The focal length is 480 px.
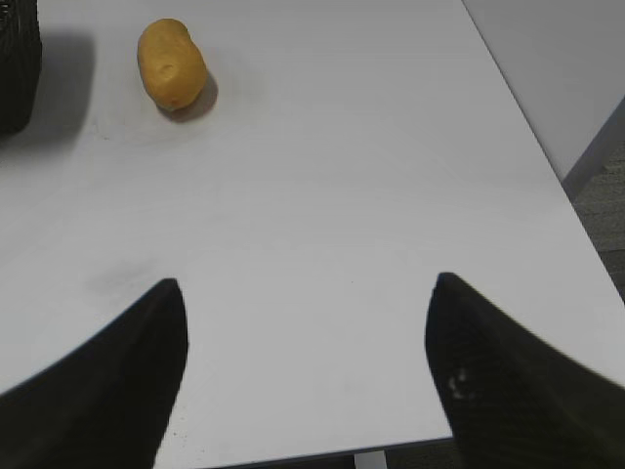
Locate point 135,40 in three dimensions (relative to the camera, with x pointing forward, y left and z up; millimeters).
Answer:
(520, 193, 190)

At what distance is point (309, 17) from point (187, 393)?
0.42m

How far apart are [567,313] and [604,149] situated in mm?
144

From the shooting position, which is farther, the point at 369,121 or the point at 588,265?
the point at 369,121

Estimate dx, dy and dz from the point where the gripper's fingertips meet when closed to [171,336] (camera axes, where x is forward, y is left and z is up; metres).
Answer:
(-0.013, 0.031, -0.001)

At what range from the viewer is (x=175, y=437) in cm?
29.7

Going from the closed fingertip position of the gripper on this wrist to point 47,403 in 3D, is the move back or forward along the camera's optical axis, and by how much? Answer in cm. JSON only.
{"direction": "back", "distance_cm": 5.0}

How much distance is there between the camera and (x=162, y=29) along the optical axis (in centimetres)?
45.1

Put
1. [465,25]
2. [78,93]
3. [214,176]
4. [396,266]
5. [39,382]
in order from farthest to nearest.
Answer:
1. [465,25]
2. [78,93]
3. [214,176]
4. [396,266]
5. [39,382]

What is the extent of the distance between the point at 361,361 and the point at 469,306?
23.8 centimetres

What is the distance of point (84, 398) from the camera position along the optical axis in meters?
0.07

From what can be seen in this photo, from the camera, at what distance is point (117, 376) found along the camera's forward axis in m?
0.08

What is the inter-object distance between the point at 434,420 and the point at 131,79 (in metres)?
0.41

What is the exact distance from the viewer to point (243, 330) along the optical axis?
0.34 m

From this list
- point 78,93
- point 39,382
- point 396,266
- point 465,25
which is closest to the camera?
point 39,382

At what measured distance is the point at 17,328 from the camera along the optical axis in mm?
338

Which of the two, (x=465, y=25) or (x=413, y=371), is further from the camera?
(x=465, y=25)

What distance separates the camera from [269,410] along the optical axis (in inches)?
12.03

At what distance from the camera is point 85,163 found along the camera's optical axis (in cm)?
42.1

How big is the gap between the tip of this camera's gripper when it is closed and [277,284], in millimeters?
237

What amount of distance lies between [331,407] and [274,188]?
182 mm

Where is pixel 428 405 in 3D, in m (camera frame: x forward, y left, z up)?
(0.307, -0.072, -0.120)

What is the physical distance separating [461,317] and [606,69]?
1.130ft

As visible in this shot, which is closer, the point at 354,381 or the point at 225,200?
the point at 354,381

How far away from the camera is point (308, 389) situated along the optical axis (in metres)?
0.31

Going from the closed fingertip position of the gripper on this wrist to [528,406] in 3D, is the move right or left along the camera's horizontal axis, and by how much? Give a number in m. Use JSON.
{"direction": "right", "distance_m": 0.033}

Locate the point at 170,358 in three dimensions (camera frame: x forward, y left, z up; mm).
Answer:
(108, 32, -32)
